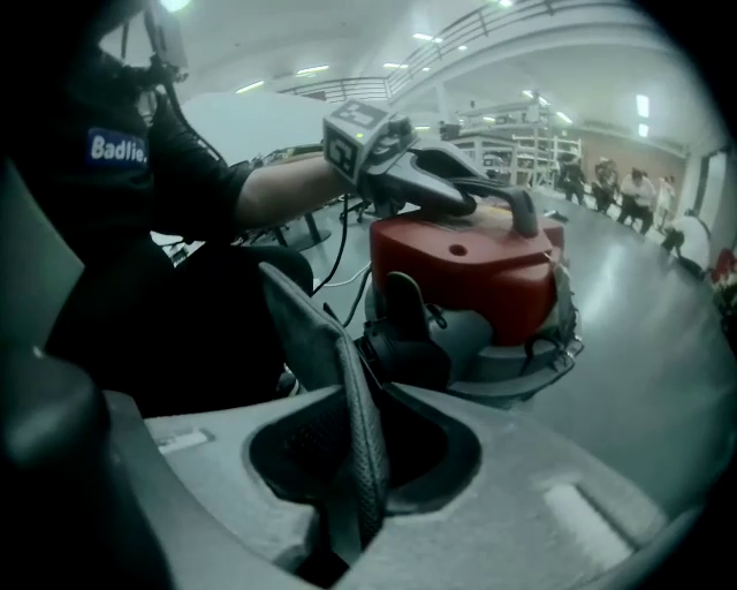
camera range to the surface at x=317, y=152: 43 in
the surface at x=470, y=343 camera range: 5 in
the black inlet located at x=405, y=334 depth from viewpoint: 5 in
